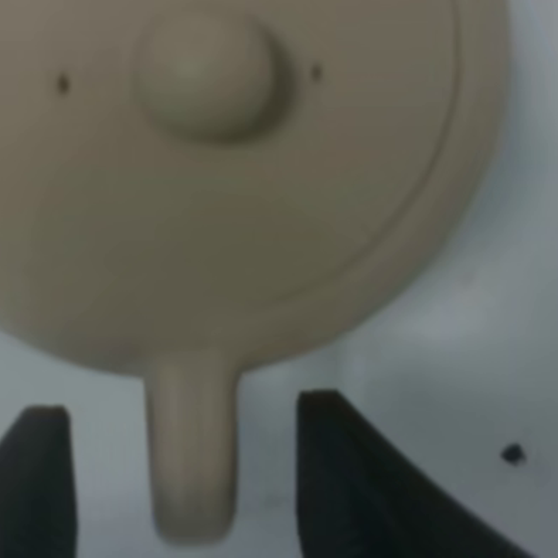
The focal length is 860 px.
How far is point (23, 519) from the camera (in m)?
0.088
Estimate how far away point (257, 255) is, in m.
0.113
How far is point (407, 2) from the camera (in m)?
0.111
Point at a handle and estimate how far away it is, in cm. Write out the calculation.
Pixel: (190, 388)
Endpoints: (150, 448), (235, 448)
Size in pixels = 235 - 150 = 85 px
Real size ≈ 1.2 cm
Depth = focal length * real size / size in pixels = 860 * 1.2 / 85 = 12.1 cm
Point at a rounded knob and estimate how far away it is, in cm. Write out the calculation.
Pixel: (206, 80)
Endpoints: (136, 73), (274, 73)
Size in pixels = 274 - 136 = 138 px
Real size ≈ 1.7 cm
Depth = focal length * real size / size in pixels = 860 * 1.7 / 138 = 10.6 cm
